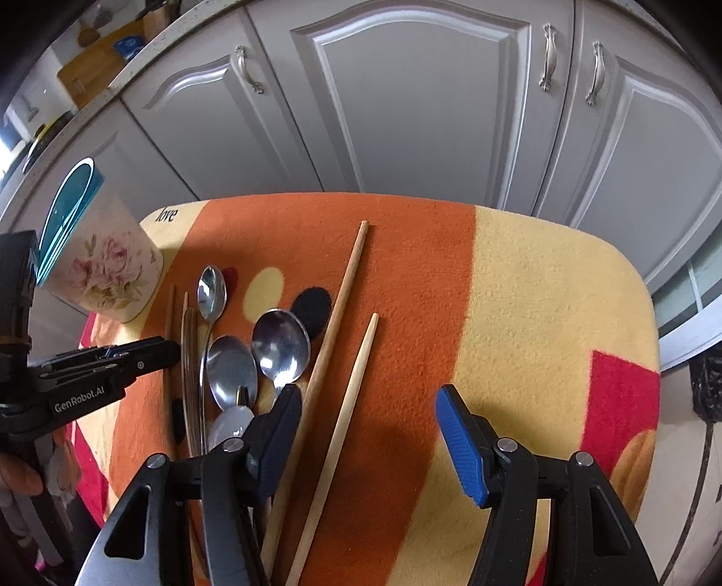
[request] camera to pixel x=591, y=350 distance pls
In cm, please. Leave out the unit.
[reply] 12.2
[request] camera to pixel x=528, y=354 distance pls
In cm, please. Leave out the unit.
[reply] 13.1
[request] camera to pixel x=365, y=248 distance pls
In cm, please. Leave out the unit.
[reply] 17.8
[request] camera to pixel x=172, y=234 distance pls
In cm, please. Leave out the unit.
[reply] 24.3
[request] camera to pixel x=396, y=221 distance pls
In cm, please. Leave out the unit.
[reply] 18.2
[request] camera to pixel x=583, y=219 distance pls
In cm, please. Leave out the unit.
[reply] 38.7
